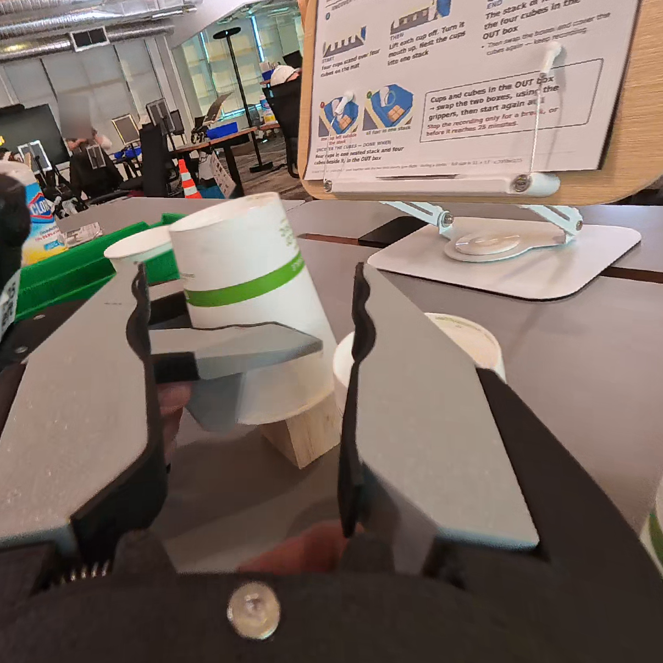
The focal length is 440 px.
The spot at (412, 482) is at a depth of 7 cm.
Along the optical axis, the spot at (659, 373) is offset behind the spot at (300, 543) by 9 cm.
The direct distance between the spot at (385, 144) and the spot at (300, 543) works out to 35 cm.
Along the camera's viewing axis, the spot at (144, 253) is 42 cm out.
Going straight from the spot at (659, 373) to the spot at (643, 186) covers 12 cm.
